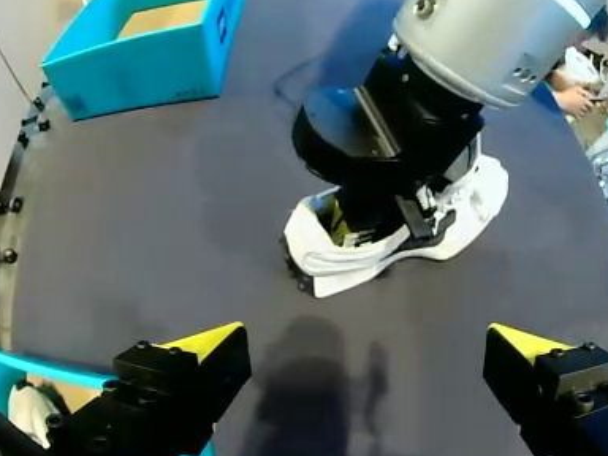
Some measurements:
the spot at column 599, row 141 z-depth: 1188 mm.
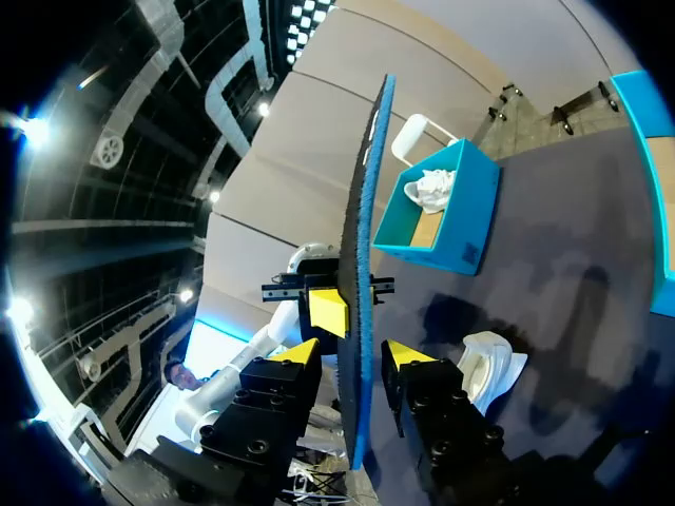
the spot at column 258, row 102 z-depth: 4186 mm.
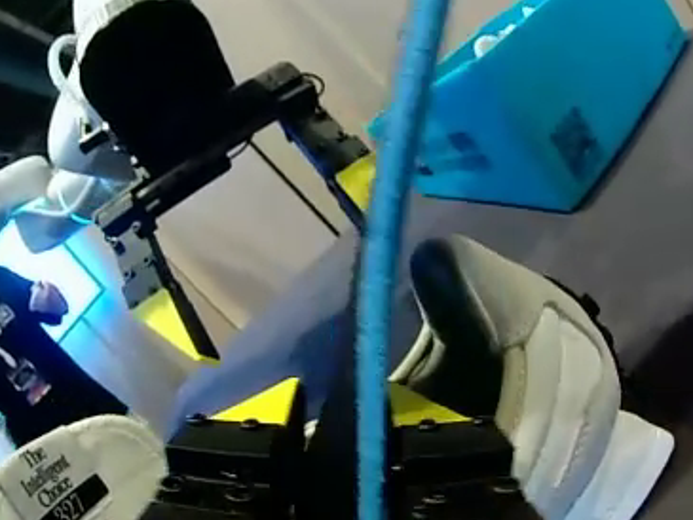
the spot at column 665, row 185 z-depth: 209 mm.
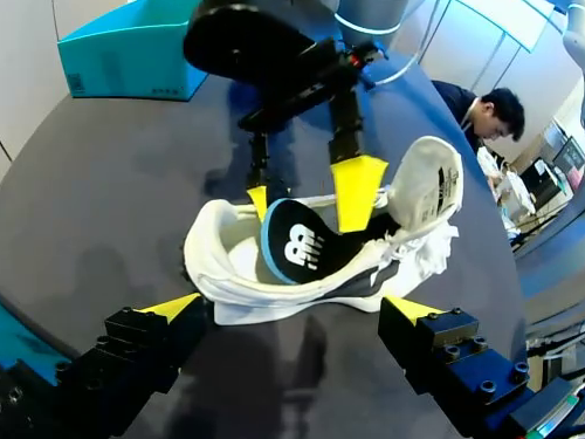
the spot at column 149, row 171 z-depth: 276 mm.
